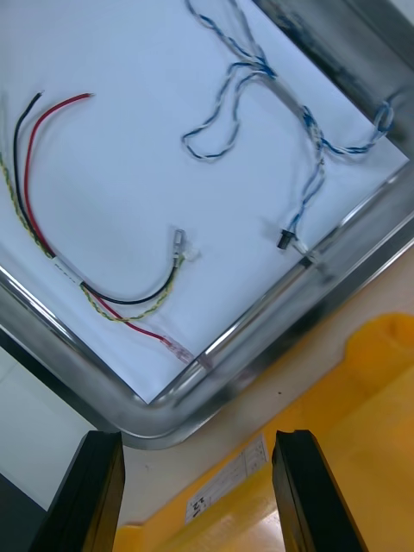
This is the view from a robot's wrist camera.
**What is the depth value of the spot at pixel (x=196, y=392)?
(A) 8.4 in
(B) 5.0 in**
(A) 8.4 in

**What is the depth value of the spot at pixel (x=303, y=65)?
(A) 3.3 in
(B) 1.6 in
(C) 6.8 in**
(C) 6.8 in

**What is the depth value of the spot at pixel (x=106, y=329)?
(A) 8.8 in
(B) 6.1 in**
(A) 8.8 in

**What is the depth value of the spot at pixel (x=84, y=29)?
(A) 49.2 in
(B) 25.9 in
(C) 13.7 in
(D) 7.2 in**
(D) 7.2 in

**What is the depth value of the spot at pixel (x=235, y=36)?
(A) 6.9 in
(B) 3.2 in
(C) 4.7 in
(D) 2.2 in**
(A) 6.9 in

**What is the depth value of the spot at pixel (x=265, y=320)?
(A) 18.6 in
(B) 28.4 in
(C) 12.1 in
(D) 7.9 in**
(D) 7.9 in

